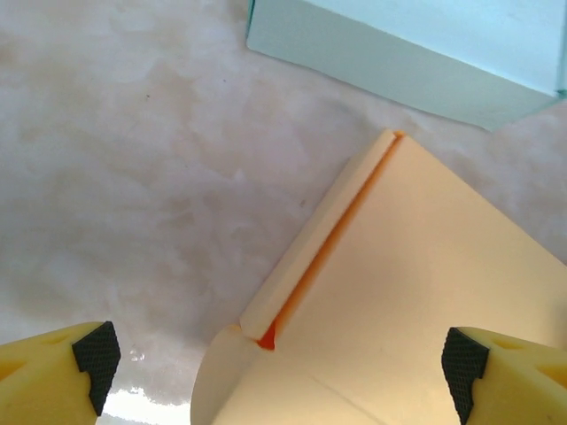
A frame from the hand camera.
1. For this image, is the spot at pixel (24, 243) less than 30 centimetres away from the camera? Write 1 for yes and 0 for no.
1
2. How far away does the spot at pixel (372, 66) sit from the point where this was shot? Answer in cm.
Approx. 16.8 centimetres
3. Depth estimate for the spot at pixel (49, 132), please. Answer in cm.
Approx. 15.3 centimetres
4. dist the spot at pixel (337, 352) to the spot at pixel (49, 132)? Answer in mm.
Approx. 154 millimetres
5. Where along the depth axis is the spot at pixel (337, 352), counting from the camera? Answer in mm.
Approx. 129 millimetres
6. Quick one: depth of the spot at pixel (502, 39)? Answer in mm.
Approx. 157 millimetres
